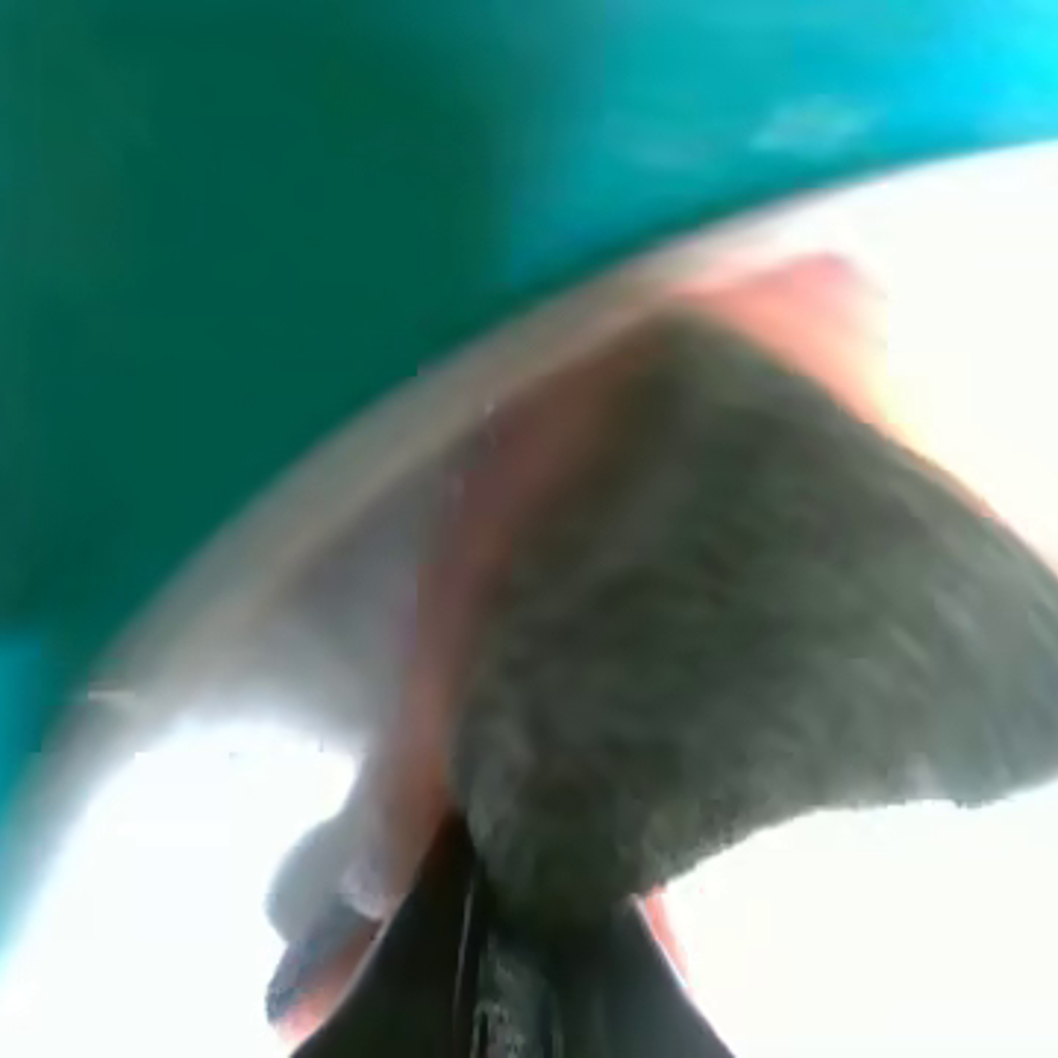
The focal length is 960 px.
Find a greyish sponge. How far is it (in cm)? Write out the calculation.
Pixel: (783, 642)
Edge pixels: (462, 670), (985, 512)
Span in the image = √((985 − 462)² + (670 − 512)²) = 546 px
Actual span ≈ 5.9 cm
Distance = focal length × actual span / span in the image = 960 × 5.9 / 546 = 10.4 cm
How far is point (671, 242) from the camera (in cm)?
8.5
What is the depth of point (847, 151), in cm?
8.3
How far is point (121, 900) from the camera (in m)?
0.104
